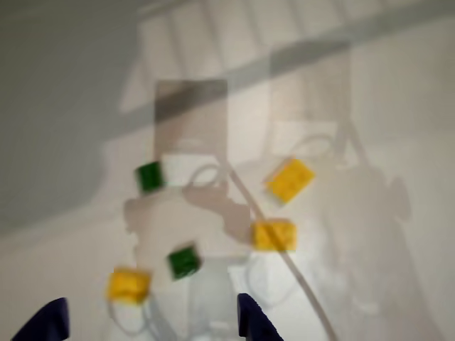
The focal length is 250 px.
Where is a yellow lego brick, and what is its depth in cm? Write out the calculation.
Pixel: (129, 283)
Edge pixels: (126, 303), (131, 268)
Size in the image = sqrt((131 - 126)^2 + (303 - 268)^2) = 35 px
Physical size ≈ 2.5 cm
Depth = focal length * physical size / size in the image = 250 * 2.5 / 35 = 17.9 cm
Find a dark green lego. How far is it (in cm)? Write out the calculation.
Pixel: (183, 261)
Edge pixels: (170, 267), (199, 257)
Size in the image = sqrt((199 - 170)^2 + (267 - 257)^2) = 31 px
Physical size ≈ 2.1 cm
Depth = focal length * physical size / size in the image = 250 * 2.1 / 31 = 16.9 cm
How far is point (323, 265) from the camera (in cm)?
15.3
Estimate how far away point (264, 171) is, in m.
0.16
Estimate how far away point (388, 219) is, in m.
0.15
